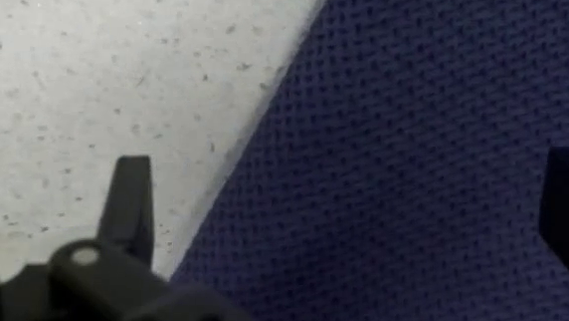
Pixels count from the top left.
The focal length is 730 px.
Which is nearest the camera out of pixel (11, 315) and pixel (93, 201)? Answer: pixel (11, 315)
i need the depth for pixel (295, 231)
Measure in cm. No need to be exact. Answer: 25
Find out if pixel (279, 140) is farther than 32 centimetres from the camera
Answer yes or no. Answer: no
